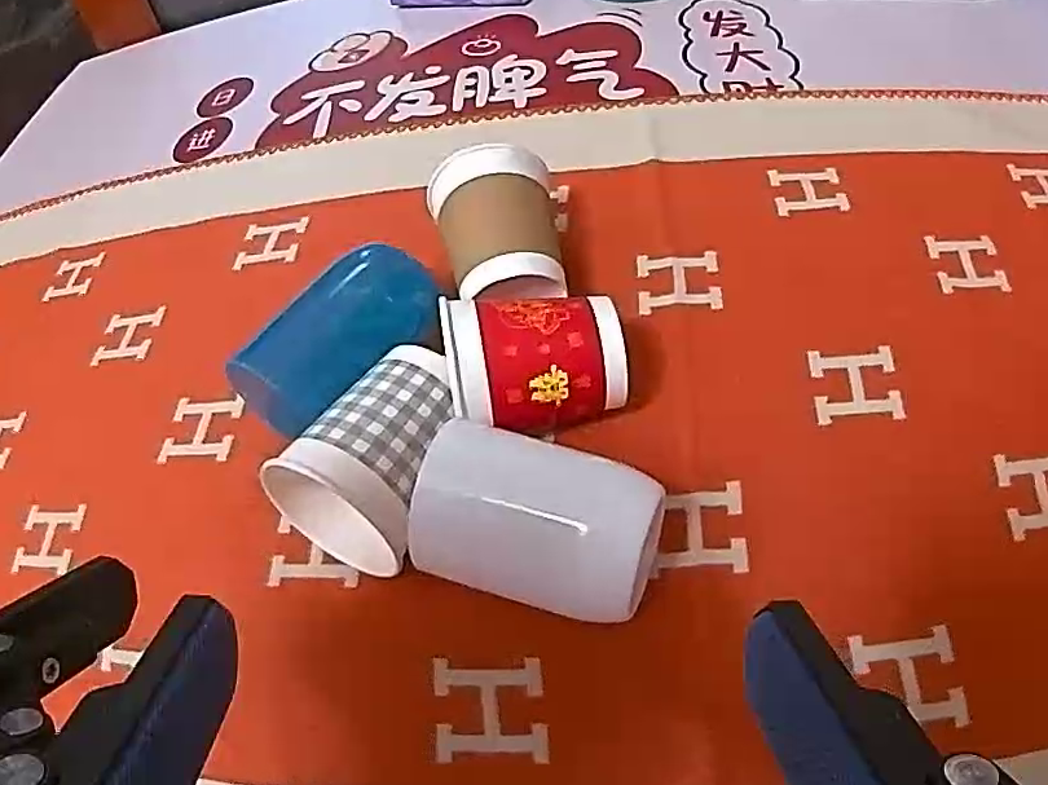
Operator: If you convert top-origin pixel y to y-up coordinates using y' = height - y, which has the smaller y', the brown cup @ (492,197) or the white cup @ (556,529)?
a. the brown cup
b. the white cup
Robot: b. the white cup
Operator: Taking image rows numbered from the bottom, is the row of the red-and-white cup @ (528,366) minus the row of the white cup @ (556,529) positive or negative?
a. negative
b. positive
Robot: b. positive
